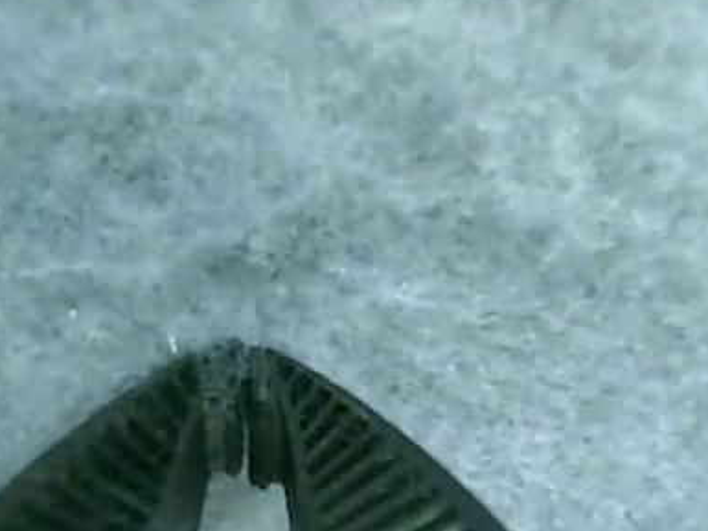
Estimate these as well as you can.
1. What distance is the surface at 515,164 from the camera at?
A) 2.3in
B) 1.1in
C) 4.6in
C) 4.6in
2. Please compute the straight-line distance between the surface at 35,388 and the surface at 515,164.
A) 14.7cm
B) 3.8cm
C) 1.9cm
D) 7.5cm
D) 7.5cm
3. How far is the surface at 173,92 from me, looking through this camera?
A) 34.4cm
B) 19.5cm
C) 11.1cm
C) 11.1cm
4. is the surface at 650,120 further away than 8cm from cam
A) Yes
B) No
A) Yes
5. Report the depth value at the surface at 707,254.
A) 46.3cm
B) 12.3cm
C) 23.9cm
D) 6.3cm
B) 12.3cm
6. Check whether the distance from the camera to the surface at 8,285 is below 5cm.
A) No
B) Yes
A) No
